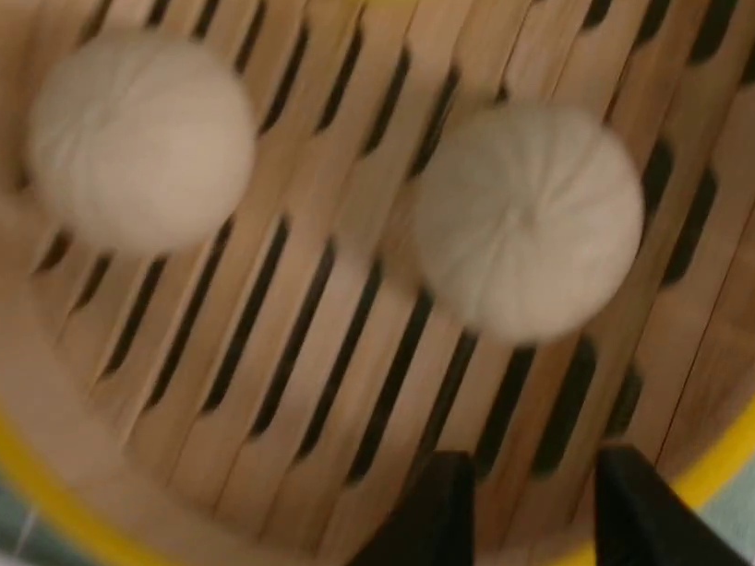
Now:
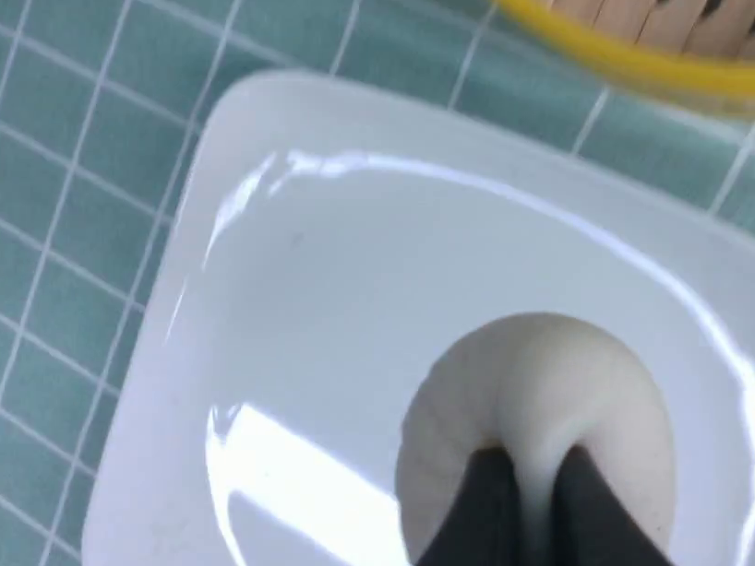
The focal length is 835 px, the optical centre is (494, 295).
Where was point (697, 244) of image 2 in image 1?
out of view
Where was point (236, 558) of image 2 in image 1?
out of view
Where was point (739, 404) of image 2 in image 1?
out of view
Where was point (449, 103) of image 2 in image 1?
hidden
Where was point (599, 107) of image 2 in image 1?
hidden
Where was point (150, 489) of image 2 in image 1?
out of view
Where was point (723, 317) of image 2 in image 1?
out of view
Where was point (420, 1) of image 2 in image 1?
hidden
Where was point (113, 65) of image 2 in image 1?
out of view
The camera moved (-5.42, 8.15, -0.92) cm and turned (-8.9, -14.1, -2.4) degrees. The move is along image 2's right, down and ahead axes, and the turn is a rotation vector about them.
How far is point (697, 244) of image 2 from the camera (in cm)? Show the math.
In image 1: out of view, so can't triangulate
Depth ~ 25.0 cm
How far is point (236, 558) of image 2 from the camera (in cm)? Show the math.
In image 1: out of view, so can't triangulate
Depth ~ 33.8 cm
